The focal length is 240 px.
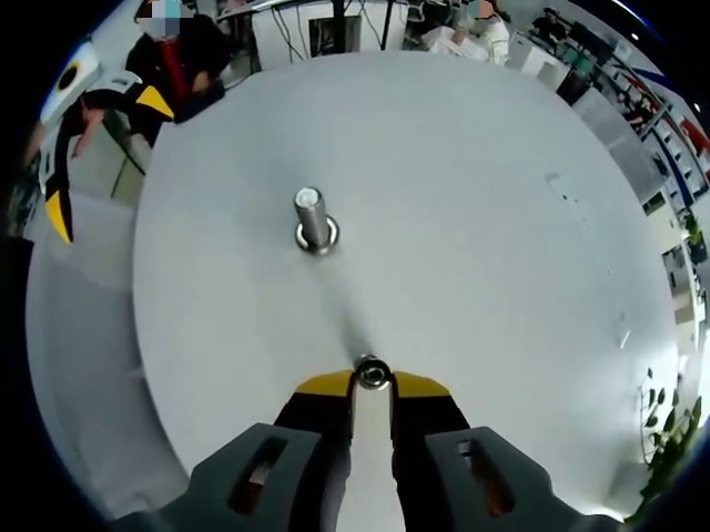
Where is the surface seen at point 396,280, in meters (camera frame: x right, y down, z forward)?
(0.027, 0.008, 0.191)

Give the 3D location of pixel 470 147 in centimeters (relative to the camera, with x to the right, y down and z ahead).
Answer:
(13.9, -15.9, 25.1)

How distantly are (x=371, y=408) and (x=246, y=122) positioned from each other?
0.368 metres

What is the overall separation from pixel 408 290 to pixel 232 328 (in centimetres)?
15.1

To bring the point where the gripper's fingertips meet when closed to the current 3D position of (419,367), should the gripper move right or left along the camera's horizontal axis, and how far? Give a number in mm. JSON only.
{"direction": "right", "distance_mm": 40}

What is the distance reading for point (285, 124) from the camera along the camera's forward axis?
0.249m

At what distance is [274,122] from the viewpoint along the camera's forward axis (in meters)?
0.251

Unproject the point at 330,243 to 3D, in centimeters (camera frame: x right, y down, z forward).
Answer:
(-2.6, -2.2, 18.2)

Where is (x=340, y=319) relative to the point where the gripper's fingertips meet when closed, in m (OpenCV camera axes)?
(-0.022, -0.024, 0.054)

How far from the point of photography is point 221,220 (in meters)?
0.203

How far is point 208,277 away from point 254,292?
53 mm

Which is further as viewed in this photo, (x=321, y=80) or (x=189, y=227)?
(x=321, y=80)

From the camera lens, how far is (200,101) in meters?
0.258

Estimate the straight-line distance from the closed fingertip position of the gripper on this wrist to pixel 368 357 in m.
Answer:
0.045

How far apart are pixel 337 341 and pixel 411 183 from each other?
0.544 ft

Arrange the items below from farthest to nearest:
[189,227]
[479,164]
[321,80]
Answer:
[321,80], [479,164], [189,227]

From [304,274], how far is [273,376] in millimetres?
87

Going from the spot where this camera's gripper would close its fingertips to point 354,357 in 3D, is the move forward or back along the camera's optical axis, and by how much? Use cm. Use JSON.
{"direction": "forward", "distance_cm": 4.6}

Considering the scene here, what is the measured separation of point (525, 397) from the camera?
16.2 centimetres

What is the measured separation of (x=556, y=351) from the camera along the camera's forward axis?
6.91 inches

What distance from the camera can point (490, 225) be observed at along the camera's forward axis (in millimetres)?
214

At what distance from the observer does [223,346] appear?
16.7 centimetres

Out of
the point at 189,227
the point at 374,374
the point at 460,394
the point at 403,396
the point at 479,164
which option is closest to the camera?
the point at 403,396

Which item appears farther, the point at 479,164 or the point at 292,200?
the point at 479,164

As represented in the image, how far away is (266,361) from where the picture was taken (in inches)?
6.53

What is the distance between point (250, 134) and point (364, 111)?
0.503 ft
